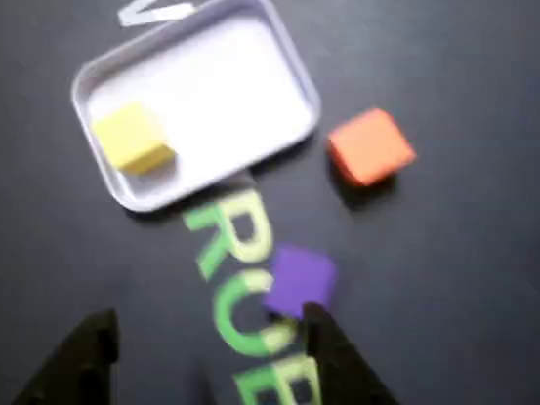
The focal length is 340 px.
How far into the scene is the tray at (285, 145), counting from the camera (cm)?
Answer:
That's 17.8 cm.
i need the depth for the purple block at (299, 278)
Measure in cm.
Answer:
The depth is 16.0 cm.
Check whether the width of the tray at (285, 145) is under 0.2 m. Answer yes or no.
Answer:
Yes
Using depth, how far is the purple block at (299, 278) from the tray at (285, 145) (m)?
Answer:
About 0.067 m.
